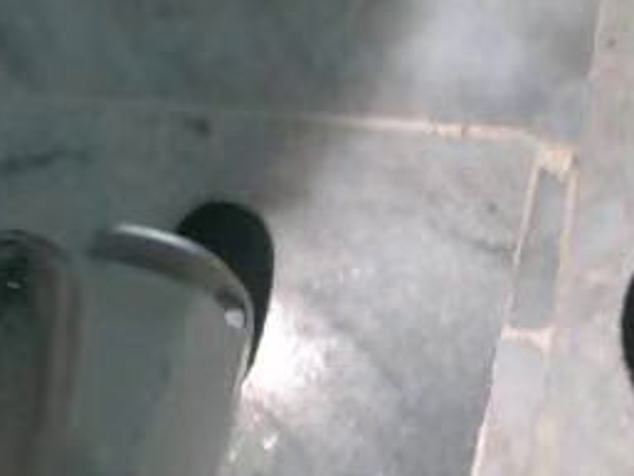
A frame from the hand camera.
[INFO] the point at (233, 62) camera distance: 25in
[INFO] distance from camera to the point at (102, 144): 24in
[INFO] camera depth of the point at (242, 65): 25in
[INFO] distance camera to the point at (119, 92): 24in
